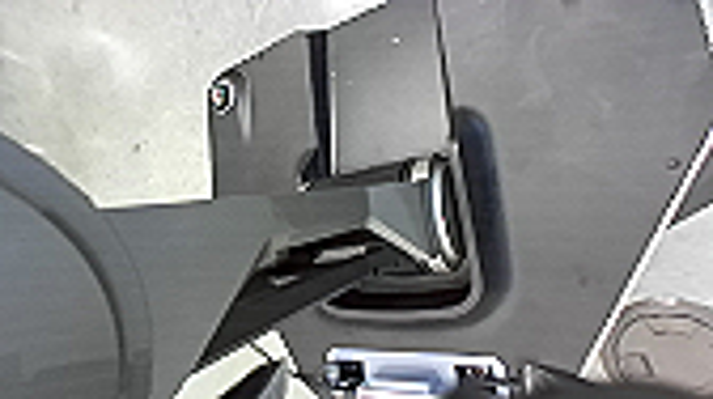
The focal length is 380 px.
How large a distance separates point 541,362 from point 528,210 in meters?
0.150

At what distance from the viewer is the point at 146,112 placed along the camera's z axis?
3.777ft

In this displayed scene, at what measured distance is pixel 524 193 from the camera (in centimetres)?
38.3

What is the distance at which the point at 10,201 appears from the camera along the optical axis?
0.091 metres

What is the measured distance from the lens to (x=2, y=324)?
0.086 metres

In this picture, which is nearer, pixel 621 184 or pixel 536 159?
pixel 621 184

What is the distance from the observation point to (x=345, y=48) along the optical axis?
572 mm

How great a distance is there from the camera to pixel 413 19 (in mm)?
518

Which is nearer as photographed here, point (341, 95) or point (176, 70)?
point (341, 95)

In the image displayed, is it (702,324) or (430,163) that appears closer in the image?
(430,163)

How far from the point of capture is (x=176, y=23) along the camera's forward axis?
104.9 cm

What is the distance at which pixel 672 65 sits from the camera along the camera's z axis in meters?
0.333

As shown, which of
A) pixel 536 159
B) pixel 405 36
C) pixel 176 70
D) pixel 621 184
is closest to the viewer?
pixel 621 184

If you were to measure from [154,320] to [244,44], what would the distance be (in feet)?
3.082

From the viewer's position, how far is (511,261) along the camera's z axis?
383mm

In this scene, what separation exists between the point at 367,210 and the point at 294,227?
79mm

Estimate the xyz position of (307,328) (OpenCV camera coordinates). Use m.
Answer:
(-0.065, 0.176, 0.520)

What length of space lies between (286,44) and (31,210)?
534 mm

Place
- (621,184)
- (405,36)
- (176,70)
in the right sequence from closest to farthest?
1. (621,184)
2. (405,36)
3. (176,70)

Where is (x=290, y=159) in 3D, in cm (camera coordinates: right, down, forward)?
(-9.4, -5.9, 55.4)

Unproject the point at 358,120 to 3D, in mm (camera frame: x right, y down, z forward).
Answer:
(4, -112, 544)

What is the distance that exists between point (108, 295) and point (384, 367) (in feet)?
1.307

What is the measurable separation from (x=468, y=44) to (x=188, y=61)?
0.878 metres
